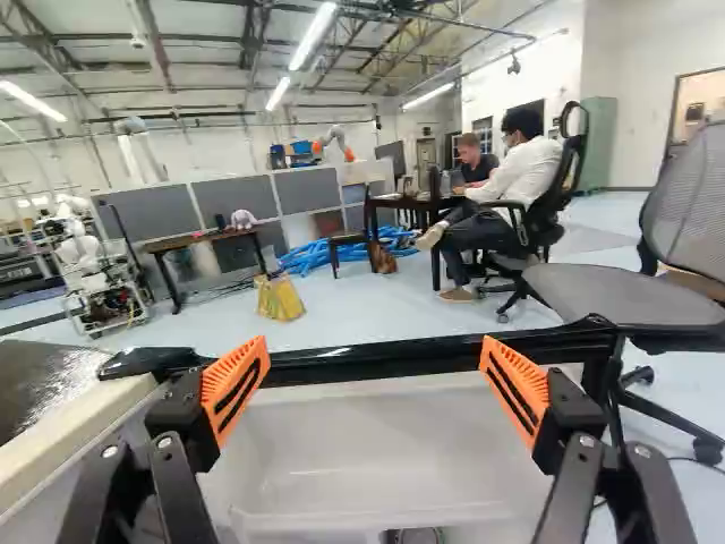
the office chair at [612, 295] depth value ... 0.84 metres
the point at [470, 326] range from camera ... 1.78 metres
